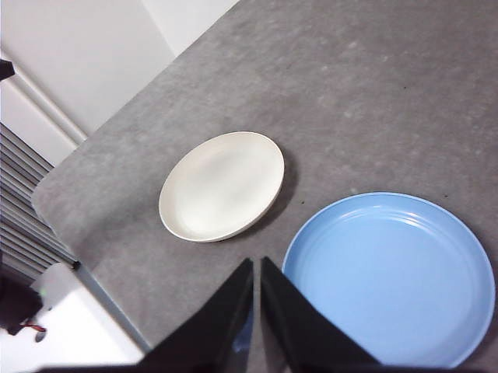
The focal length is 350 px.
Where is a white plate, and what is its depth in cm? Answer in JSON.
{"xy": [222, 184], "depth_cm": 53.7}
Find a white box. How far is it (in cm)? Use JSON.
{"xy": [63, 326], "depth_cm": 49.3}
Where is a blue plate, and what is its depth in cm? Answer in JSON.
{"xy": [389, 277], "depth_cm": 36.4}
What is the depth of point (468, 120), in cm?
45.1
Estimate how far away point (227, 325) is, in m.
0.079
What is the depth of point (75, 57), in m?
1.120
